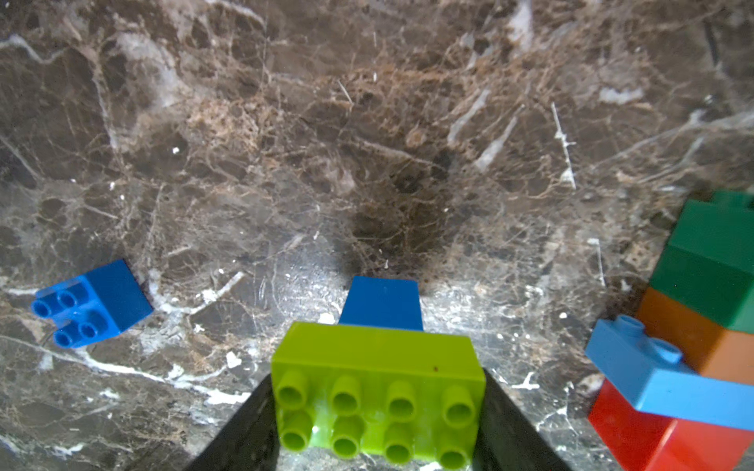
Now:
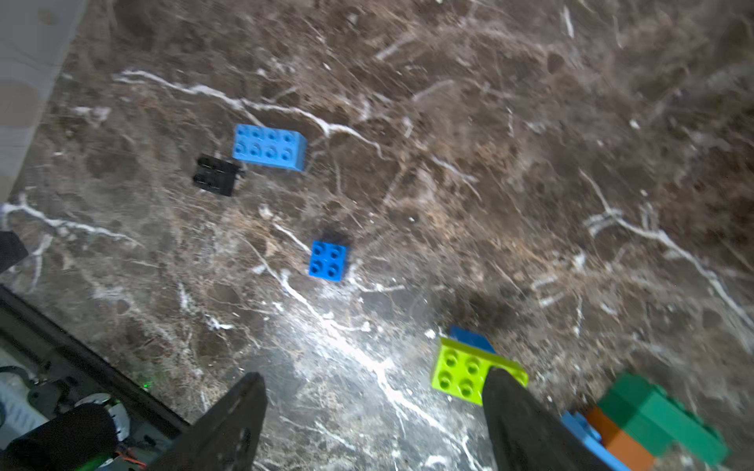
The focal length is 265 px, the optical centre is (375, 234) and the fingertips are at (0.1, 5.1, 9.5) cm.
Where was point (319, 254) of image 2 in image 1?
[53, 312]
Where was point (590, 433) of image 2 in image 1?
[656, 358]
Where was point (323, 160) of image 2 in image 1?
out of view
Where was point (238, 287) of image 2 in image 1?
[46, 398]
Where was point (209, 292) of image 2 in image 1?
[24, 421]
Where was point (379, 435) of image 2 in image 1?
[348, 467]
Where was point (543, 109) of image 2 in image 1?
out of view
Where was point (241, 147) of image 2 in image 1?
out of view
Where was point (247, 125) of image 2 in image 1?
out of view
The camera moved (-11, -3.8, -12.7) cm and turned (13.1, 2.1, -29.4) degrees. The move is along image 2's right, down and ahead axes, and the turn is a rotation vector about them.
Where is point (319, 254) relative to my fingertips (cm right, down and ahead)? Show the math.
Match in image 1: (53, 312)
Lens distortion: small
Corrected for the turn = (53, 312) rotated by (-13.1, -2.1, 29.4) degrees = (9, 194)
Parallax in x = 9 − 319 = -310 px
Pixels from centre = 9 − 375 = -366 px
Depth = (focal length × move right − pixels from centre × move ahead) / parallax = (265 × (-11) − (-366) × (-12.7)) / (-310) = (-2915 − 4648.2) / (-310) = -7563.2 / (-310) = 24.4 cm
Right of the camera = (x − centre x) × depth / focal length = (319 − 375) × 24.4 / 265 = -5.2 cm
Down from the camera = (y − centre y) × depth / focal length = (254 − 234) × 24.4 / 265 = 1.8 cm
From the fingertips = (right, down, depth) − fingertips = (-5.2, 1.8, 24.4) − (0.1, 5.1, 9.5) = (-5.3, -3.3, 14.9) cm
Between the fingers? no
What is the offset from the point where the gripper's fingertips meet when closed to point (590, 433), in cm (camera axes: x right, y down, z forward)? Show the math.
Match in image 1: (656, 358)
Lens distortion: small
Corrected for the turn = (656, 358) rotated by (-13.1, -2.1, 29.4) degrees = (565, 587)
Parallax in y = 587 − 433 = 154 px
Pixels from centre = 587 − 234 = 353 px
Depth = (focal length × move down − pixels from centre × move ahead) / parallax = (265 × (-3.8) − 353 × (-12.7)) / 154 = (-1007 − (-4483.1)) / 154 = 3476.1 / 154 = 22.6 cm
Right of the camera ≈ 18.4 cm
Down from the camera ≈ 16.0 cm
From the fingertips = (right, down, depth) − fingertips = (18.4, 16.0, 22.6) − (0.1, 5.1, 9.5) = (18.3, 10.9, 13.1) cm
Between the fingers? no
